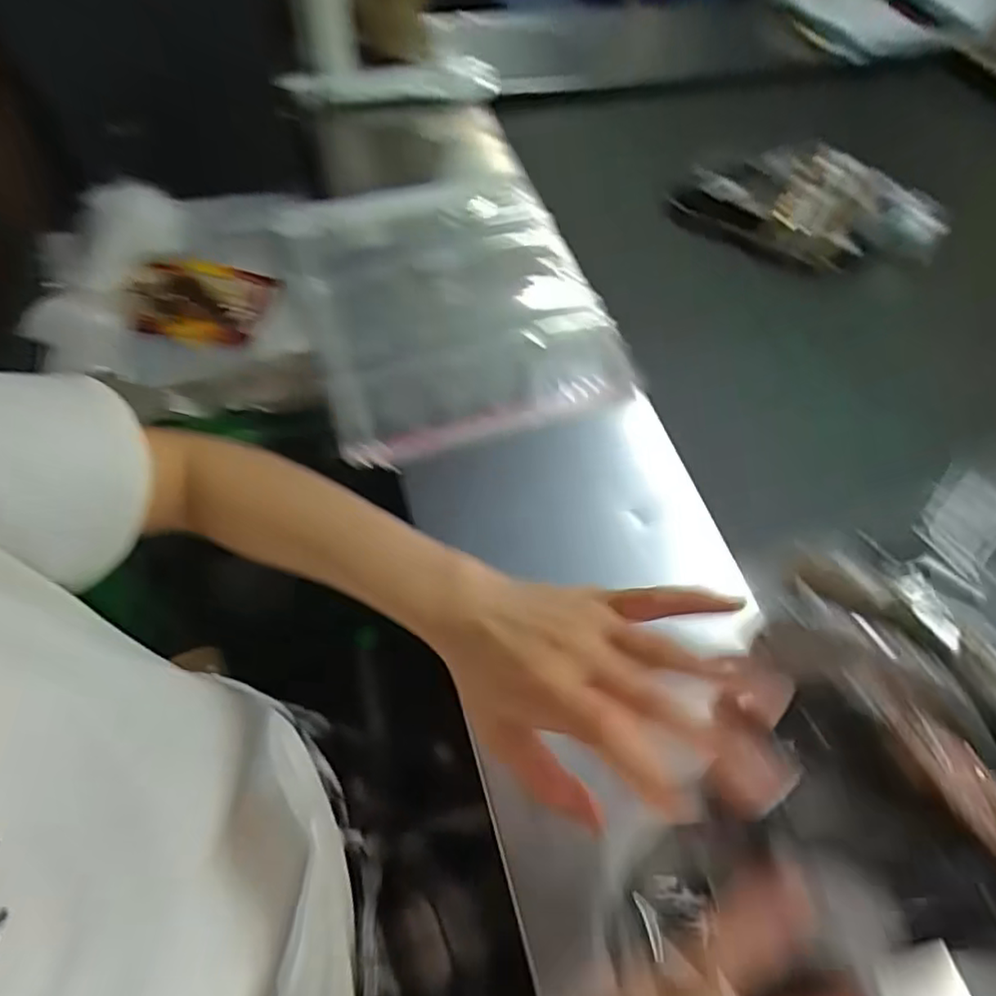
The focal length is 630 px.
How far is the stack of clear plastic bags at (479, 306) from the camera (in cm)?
67.2
